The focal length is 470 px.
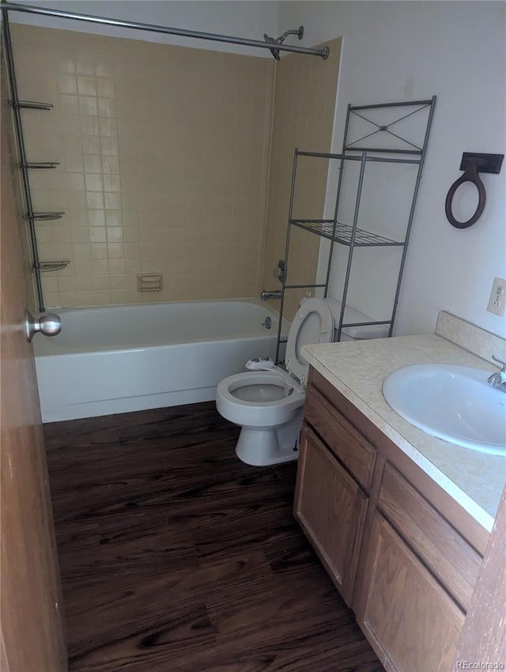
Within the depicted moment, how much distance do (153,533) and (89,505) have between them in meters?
0.33

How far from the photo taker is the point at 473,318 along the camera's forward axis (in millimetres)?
1645

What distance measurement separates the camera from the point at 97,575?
1725mm

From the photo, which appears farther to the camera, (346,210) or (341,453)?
(346,210)

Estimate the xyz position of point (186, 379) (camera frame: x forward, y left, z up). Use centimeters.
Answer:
(281, 40, -26)

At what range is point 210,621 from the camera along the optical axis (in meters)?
1.58

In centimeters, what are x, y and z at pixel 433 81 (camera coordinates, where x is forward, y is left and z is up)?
(173, -66, 93)

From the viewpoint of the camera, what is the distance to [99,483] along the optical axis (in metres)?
2.18

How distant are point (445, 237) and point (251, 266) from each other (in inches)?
75.9

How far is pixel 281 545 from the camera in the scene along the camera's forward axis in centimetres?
188

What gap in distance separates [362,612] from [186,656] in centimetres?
56

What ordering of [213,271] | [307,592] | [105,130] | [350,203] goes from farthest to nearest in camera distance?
[213,271]
[105,130]
[350,203]
[307,592]

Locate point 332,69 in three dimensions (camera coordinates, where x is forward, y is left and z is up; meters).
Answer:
(2.38, -0.40, 1.34)

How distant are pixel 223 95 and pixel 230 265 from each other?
1113 mm

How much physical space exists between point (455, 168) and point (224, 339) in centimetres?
158

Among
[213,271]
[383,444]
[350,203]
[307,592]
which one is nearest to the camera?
[383,444]

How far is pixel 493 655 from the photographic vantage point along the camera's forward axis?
0.51 m

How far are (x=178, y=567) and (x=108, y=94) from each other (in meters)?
2.59

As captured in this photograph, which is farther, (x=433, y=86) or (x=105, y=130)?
(x=105, y=130)

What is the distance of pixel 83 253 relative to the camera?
10.1 feet

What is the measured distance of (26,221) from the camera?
2.87 meters

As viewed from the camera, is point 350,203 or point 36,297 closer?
point 350,203

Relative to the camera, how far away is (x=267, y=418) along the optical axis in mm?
2191
